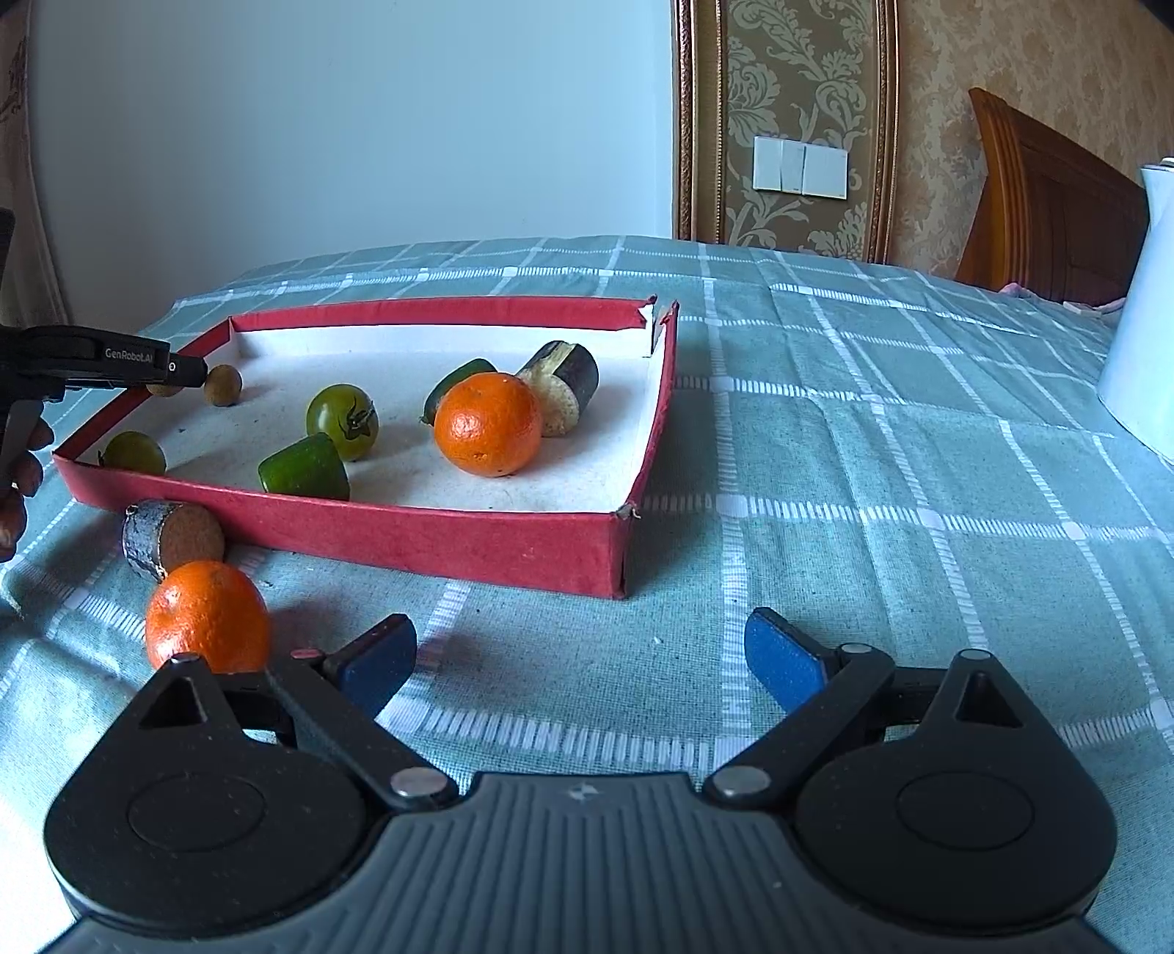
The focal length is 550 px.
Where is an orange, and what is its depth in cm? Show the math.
Position in the image: (486, 428)
Opposite edges: (434, 424), (541, 424)
Size in pixels = 541 - 434 = 107 px
Physical size ~ 4.3 cm
Distance = focal length * physical size / size in pixels = 550 * 4.3 / 107 = 22.1 cm
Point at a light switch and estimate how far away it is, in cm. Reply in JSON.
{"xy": [825, 166], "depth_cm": 71.7}
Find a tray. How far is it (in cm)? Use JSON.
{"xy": [552, 525], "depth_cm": 15.3}
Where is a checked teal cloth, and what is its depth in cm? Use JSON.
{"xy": [894, 459], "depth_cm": 23.1}
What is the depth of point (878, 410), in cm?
26.7
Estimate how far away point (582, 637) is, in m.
0.161
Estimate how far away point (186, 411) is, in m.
0.290
